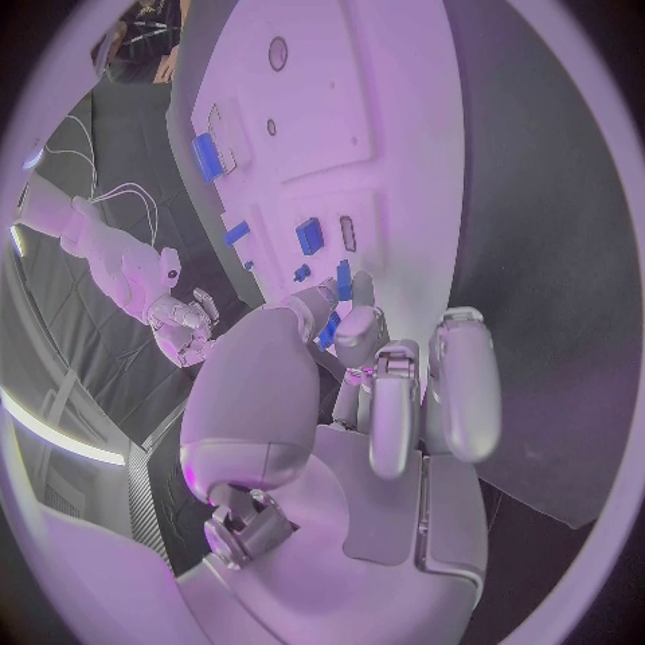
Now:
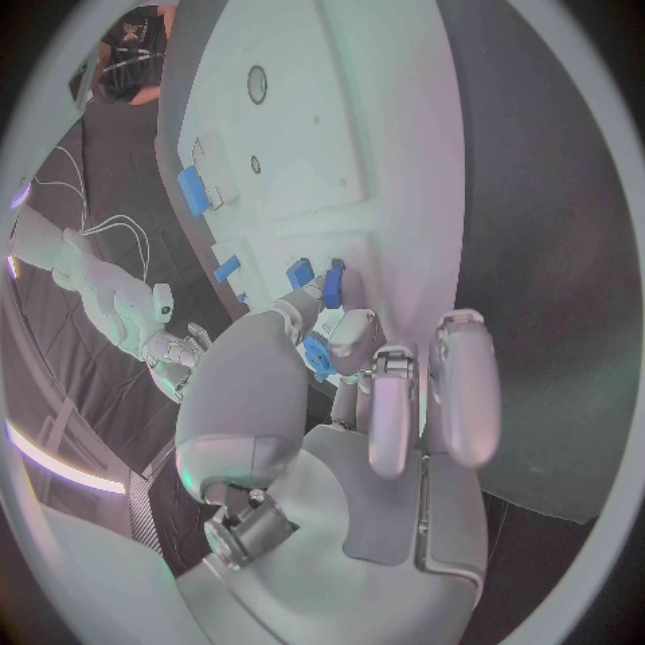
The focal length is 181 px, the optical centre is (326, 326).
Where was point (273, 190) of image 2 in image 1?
[287, 151]
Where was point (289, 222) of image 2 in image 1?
[301, 183]
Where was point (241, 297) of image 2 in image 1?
[247, 265]
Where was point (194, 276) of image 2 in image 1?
[200, 249]
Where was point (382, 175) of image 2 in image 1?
[390, 136]
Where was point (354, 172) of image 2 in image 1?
[364, 132]
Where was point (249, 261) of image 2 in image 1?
[258, 226]
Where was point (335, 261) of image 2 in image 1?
[343, 219]
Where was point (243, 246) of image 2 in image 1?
[254, 211]
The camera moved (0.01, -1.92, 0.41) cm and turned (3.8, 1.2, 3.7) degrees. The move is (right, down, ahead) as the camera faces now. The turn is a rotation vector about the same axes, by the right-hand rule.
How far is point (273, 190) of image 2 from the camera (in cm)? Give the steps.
Match in image 1: (287, 151)
Lens distortion: too large to triangulate
Depth by eye ≈ 12.2 cm
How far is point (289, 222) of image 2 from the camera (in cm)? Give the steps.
Match in image 1: (301, 183)
Lens distortion: too large to triangulate
Depth by eye ≈ 14.1 cm
